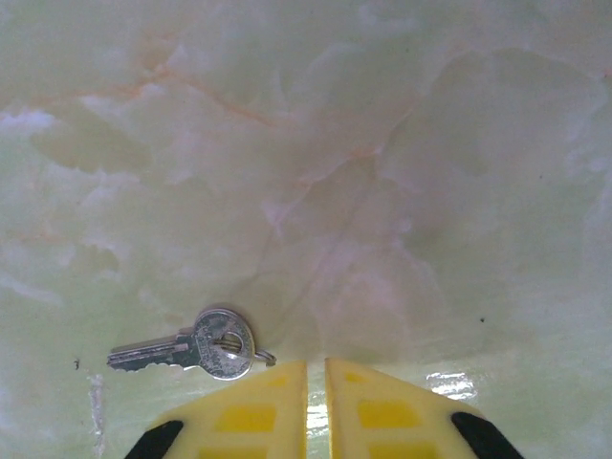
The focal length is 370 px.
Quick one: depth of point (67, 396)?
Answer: 4.3 inches
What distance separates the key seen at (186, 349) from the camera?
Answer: 4.1 inches
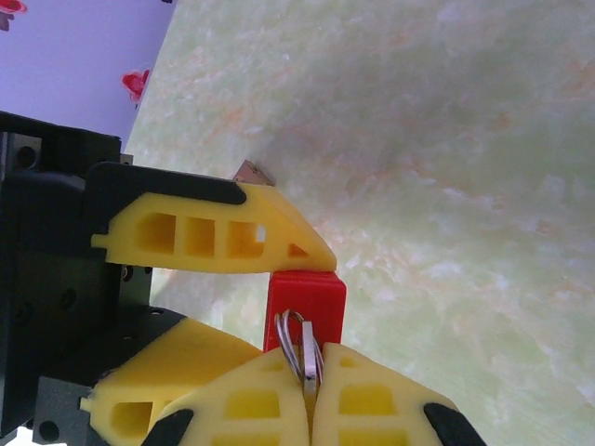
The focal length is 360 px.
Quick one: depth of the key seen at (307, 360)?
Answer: 2.9 inches
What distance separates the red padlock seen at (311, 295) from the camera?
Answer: 3.8 inches
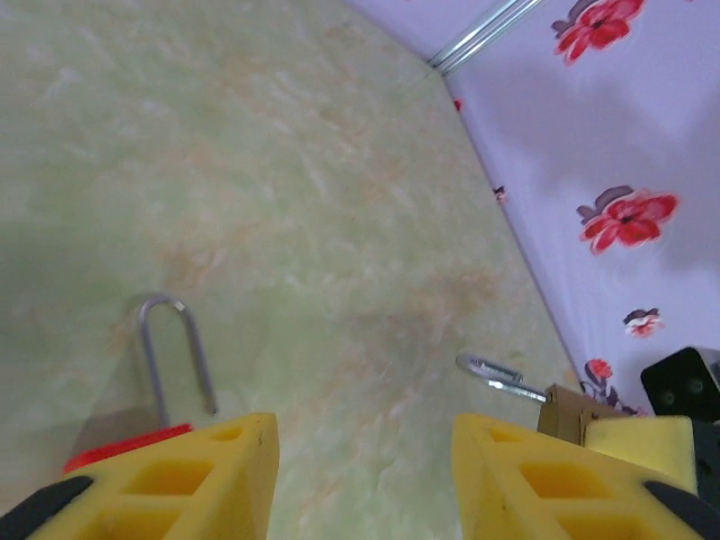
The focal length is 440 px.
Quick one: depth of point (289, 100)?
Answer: 13.9 inches
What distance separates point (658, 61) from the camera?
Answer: 22.4 inches
